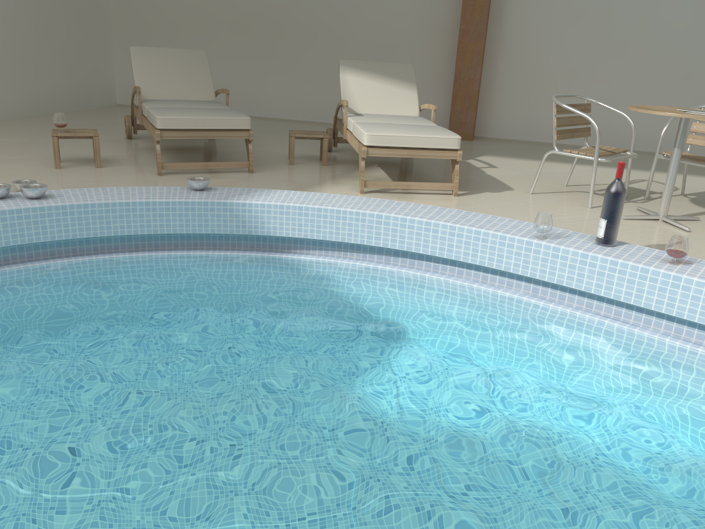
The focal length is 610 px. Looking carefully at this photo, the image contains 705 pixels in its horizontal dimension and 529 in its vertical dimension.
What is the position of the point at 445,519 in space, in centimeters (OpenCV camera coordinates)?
(26, 72, 173)

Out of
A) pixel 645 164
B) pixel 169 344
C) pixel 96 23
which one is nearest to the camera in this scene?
pixel 169 344

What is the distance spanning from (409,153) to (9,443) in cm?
310

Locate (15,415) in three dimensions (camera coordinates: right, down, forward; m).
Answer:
(-1.14, 0.51, 2.07)

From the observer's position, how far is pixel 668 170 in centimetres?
401

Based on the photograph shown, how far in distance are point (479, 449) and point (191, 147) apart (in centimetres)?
453

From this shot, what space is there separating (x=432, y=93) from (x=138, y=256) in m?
4.96

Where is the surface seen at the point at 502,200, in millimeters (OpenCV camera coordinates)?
(1079, -459, 4397)

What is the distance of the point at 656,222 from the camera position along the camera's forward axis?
407cm

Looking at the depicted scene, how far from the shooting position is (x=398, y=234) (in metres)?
3.56

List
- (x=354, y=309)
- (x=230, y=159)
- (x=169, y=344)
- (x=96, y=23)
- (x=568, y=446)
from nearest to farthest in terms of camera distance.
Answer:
1. (x=568, y=446)
2. (x=169, y=344)
3. (x=354, y=309)
4. (x=230, y=159)
5. (x=96, y=23)

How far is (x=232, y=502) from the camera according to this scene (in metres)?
1.74

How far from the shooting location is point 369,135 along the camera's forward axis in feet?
13.8

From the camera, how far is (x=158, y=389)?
2273 mm

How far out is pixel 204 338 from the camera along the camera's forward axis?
2.68 meters

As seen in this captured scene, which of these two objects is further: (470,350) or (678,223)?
(678,223)

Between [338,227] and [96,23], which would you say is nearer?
[338,227]

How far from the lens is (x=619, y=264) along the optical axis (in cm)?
298

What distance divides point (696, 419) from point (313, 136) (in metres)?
3.69

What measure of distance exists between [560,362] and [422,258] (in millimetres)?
1207

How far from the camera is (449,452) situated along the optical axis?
202 centimetres

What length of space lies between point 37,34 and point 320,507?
7134 mm
